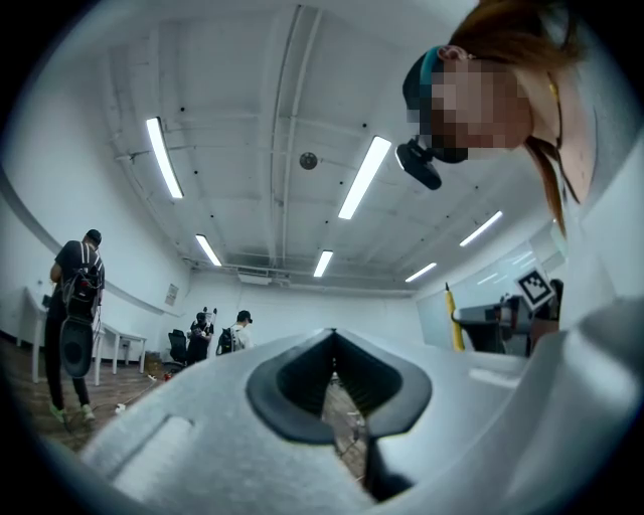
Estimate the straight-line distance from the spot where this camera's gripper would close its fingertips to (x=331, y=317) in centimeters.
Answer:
447.0

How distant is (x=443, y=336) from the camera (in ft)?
12.405

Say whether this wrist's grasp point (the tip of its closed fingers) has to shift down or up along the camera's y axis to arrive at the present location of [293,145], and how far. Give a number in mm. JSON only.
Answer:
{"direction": "up", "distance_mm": 1588}

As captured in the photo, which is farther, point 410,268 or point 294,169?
point 410,268

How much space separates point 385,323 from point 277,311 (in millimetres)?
3411

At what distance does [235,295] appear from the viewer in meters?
3.816

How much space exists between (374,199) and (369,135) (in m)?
1.248

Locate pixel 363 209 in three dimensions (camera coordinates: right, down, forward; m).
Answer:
(0.750, -0.942, 2.974)

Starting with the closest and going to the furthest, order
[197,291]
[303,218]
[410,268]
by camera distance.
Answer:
1. [303,218]
2. [197,291]
3. [410,268]

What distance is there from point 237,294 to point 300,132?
4101mm

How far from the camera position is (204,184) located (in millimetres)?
2007

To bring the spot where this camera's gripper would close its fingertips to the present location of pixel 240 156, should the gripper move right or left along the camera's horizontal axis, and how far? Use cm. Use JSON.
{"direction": "left", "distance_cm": 124.3}

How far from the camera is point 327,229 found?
11.293 feet

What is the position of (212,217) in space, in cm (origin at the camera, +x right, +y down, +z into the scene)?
(-234.9, -78.5, 264.7)

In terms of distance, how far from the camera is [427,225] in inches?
135.20

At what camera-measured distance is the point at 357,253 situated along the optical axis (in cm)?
438.0

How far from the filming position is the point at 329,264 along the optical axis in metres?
4.729

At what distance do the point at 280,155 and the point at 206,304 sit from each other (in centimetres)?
414.4

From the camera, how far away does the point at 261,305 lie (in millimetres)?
3892

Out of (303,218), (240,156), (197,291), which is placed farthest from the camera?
(197,291)

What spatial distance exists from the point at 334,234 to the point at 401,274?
337.7cm

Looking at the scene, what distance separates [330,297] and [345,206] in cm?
322.2

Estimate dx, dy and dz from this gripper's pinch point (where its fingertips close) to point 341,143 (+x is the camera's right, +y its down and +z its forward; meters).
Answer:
(0.195, -1.621, 1.712)

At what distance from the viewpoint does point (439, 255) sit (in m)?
4.495

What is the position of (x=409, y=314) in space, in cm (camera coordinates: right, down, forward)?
(297.4, 213.0, 491.5)

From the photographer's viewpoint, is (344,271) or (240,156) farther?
(344,271)

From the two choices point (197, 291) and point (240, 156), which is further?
point (197, 291)
